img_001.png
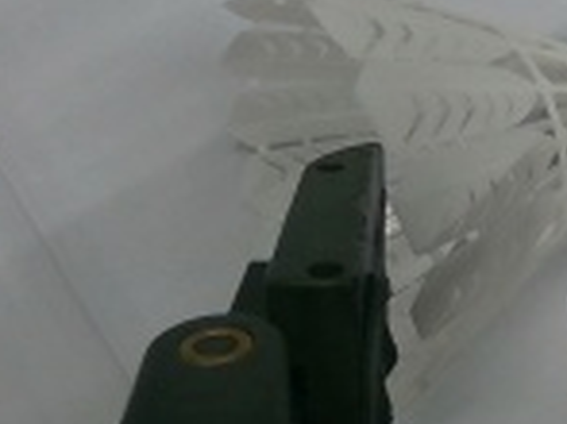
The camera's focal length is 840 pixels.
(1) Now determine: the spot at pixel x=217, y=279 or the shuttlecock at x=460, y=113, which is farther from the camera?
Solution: spot at pixel x=217, y=279
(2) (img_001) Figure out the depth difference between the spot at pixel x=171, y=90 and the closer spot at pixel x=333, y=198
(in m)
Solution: 0.059
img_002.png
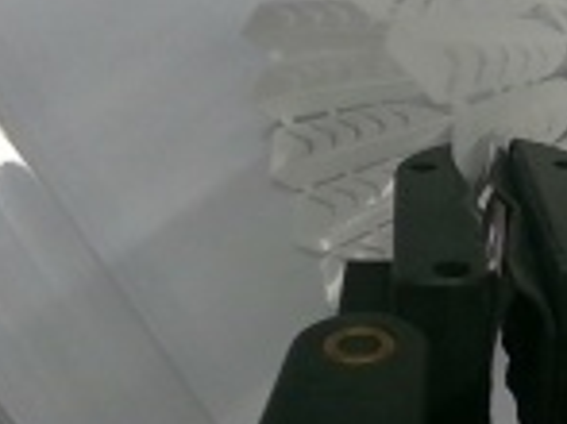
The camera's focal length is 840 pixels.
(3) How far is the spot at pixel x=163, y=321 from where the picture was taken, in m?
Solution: 0.150
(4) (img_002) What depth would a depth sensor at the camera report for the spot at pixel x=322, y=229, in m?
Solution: 0.142
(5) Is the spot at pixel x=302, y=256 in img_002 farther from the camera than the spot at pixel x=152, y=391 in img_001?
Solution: yes
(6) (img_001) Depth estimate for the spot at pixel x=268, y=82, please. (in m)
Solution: 0.150
